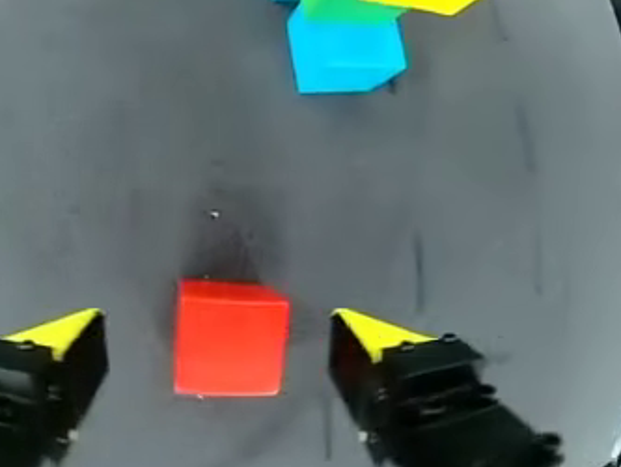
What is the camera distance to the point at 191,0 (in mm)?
122

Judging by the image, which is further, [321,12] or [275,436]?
[275,436]

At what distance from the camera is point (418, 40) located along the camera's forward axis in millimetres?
156

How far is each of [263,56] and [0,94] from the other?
9.9cm

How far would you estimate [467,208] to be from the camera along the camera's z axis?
167mm

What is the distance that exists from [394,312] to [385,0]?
0.379 feet

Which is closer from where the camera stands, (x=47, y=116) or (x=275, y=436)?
(x=47, y=116)

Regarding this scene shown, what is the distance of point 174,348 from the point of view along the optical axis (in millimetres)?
128

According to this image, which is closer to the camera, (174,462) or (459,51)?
(174,462)

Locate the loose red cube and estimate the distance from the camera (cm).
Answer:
[228,339], 10.4 cm

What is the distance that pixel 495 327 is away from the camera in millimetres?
178

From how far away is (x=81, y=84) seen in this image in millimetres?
111

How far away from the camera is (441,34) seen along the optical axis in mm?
161

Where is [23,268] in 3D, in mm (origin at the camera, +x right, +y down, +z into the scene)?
(-96, 15, 108)

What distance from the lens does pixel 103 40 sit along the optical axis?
0.113 m

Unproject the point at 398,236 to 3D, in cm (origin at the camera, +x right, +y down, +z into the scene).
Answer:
(3.5, 0.2, 15.5)

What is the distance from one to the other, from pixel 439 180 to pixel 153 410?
14.4cm

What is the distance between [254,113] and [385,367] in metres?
0.096
